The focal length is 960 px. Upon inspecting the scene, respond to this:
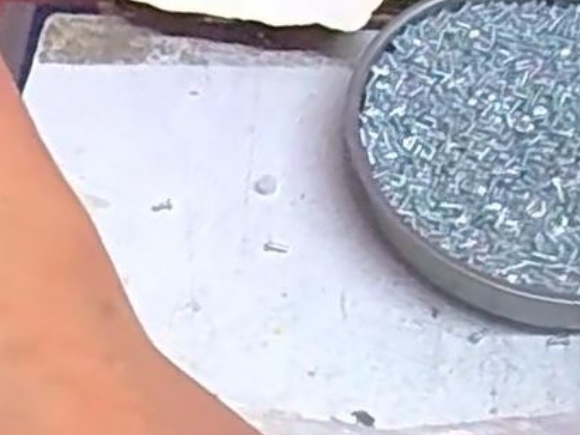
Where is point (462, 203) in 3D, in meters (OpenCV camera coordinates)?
(0.056, -0.005, 0.307)

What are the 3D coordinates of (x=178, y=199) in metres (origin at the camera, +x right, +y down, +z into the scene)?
(-0.037, -0.006, 0.321)

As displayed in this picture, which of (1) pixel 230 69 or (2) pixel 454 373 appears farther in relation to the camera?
(1) pixel 230 69

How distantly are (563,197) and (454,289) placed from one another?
0.158 feet

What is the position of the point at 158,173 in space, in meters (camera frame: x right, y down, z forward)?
(-0.044, -0.015, 0.328)

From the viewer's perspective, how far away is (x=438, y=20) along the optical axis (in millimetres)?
339

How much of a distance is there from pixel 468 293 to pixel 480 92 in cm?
7.6

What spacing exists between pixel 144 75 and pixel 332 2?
0.074 m

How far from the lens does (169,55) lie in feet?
1.186

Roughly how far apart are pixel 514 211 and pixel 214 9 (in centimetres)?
13.3

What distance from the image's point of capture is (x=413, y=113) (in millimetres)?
320

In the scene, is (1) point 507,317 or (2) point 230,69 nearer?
(1) point 507,317

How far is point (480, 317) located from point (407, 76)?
8.8cm

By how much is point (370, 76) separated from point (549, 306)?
0.321ft

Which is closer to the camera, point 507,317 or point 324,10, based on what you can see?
point 507,317

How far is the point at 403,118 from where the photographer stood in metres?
0.318

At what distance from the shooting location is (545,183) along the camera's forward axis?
12.16 inches

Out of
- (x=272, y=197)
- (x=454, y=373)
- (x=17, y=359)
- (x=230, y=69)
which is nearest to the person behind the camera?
(x=17, y=359)

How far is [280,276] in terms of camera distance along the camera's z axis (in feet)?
0.990

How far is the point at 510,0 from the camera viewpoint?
1.142ft

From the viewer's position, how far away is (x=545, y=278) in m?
0.291

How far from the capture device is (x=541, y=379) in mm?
283

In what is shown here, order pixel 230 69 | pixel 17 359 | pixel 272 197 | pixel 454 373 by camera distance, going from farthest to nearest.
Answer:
pixel 230 69 → pixel 272 197 → pixel 454 373 → pixel 17 359
